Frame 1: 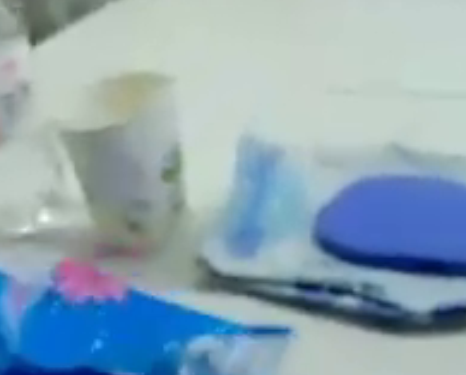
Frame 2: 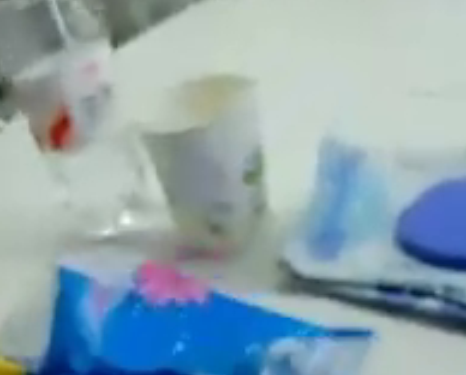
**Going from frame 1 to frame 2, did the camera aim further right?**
No

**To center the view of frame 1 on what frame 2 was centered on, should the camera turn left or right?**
Left

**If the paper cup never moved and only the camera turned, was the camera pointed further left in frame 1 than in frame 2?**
No

